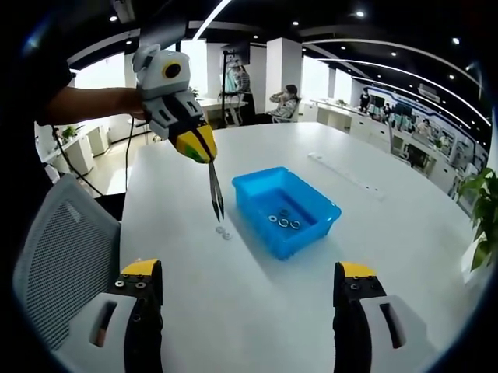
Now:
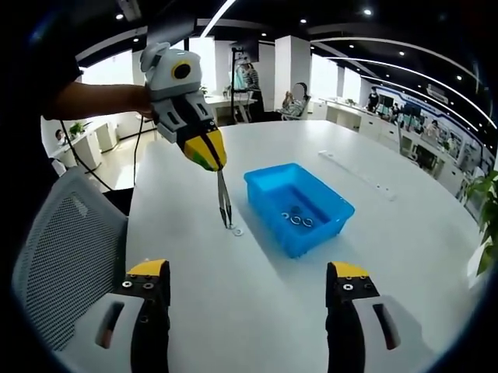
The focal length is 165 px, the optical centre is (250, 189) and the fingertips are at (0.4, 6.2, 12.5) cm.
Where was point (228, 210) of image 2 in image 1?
[221, 204]
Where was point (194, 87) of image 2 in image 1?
[184, 86]
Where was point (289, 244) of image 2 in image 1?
[276, 246]
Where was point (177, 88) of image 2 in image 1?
[167, 87]
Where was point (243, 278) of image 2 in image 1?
[233, 280]
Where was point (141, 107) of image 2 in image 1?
[133, 108]
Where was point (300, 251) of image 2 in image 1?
[288, 253]
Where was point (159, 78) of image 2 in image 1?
[151, 77]
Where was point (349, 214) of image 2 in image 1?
[336, 215]
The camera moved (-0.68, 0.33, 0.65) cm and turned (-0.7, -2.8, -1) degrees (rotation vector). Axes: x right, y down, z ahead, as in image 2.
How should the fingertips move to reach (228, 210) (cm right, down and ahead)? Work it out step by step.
Same point in image 1: (221, 204)
Lens distortion: small
With the camera's turn undone = (221, 204) rotated by (0.7, 2.8, 1) degrees = (229, 201)
Disparity in y = 201 − 210 = -9 px, too small to triangulate
Depth ≈ 23.3 cm
Right of the camera = (x − centre x) × depth / focal length = (228 − 250) × 23.3 / 165 = -3.1 cm
Down from the camera = (y − centre y) × depth / focal length = (210 − 189) × 23.3 / 165 = 3.0 cm
From the fingertips = (right, down, depth) − fingertips = (-3.1, 3.0, 23.3) − (0.4, 6.2, 12.5) = (-3.5, -3.2, 10.8) cm
If I closed now, would that point be between the fingertips? no
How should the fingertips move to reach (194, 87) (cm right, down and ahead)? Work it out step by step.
Same point in image 1: (184, 86)
Lens distortion: too large to triangulate
Depth ≈ 18.9 cm
Right of the camera ≈ -7.7 cm
Down from the camera ≈ -14.4 cm
From the fingertips = (right, down, depth) − fingertips = (-7.7, -14.4, 18.9) − (0.4, 6.2, 12.5) = (-8.1, -20.6, 6.4) cm
If I closed now, would that point be between the fingertips? no
